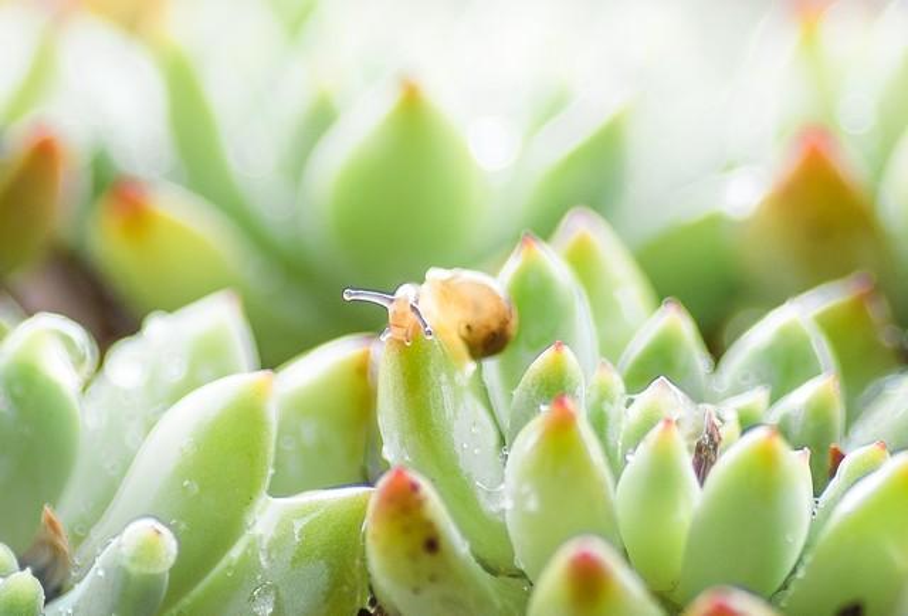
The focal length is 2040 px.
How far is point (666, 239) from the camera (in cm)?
19.8
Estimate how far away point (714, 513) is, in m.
0.129
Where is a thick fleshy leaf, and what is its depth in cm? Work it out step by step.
Position in the image: (148, 395)
Opposite edges: (57, 511), (230, 295)
Apparent size = √((230 - 57)² + (511 - 295)²) = 277 px
Actual size ≈ 2.1 cm
Distance from the camera = focal length × actual size / apparent size = 2040 × 2.1 / 277 = 15.5 cm
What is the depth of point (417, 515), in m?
0.127
